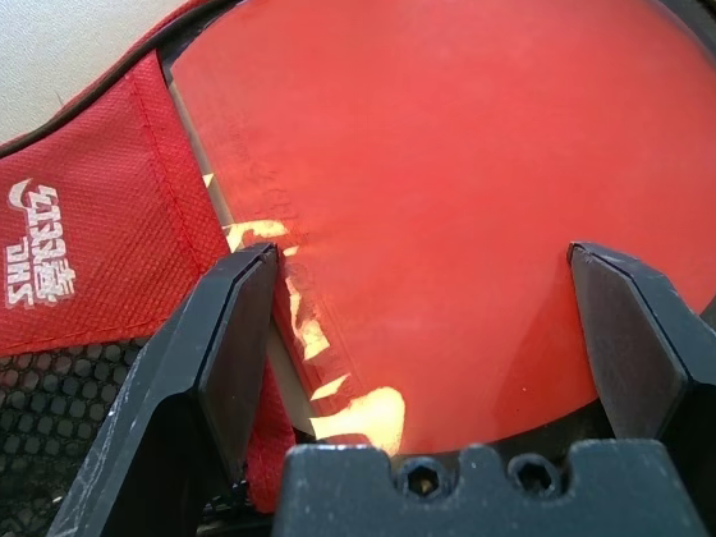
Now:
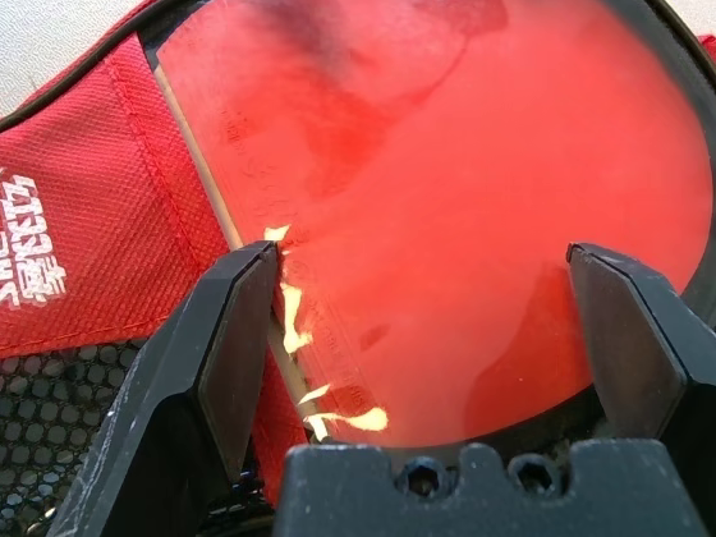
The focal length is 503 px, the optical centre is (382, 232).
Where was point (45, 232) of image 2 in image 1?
[61, 236]
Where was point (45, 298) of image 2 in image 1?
[56, 298]
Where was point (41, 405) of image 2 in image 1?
[51, 400]
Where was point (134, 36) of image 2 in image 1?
[153, 53]
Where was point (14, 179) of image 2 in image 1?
[39, 189]
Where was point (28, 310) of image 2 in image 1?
[41, 309]
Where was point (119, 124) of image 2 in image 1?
[134, 136]
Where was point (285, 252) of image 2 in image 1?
[285, 254]
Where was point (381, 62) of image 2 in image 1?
[388, 62]
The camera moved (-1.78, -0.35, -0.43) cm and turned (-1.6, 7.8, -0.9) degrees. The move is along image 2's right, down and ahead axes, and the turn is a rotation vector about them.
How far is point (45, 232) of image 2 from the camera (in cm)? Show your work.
Match in image 1: (61, 236)
Lens distortion: small
Corrected for the turn = (61, 236) rotated by (1.6, -7.8, 0.9) degrees = (-45, 215)
Parallax in x = -45 − 45 = -90 px
Pixels from centre = -45 − 382 = -427 px
Depth = (focal length × move right − pixels from centre × move ahead) / parallax = (503 × (-1.78) − (-427) × (-0.43)) / (-90) = (-895.34 − 183.61) / (-90) = -1078.95 / (-90) = 12.0 cm
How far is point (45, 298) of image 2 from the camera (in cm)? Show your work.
Match in image 1: (56, 298)
Lens distortion: small
Corrected for the turn = (56, 298) rotated by (1.6, -7.8, 0.9) degrees = (-51, 284)
Parallax in x = -51 − 45 = -96 px
Pixels from centre = -51 − 382 = -433 px
Depth = (focal length × move right − pixels from centre × move ahead) / parallax = (503 × (-1.78) − (-433) × (-0.43)) / (-96) = (-895.34 − 186.19) / (-96) = -1081.53 / (-96) = 11.3 cm
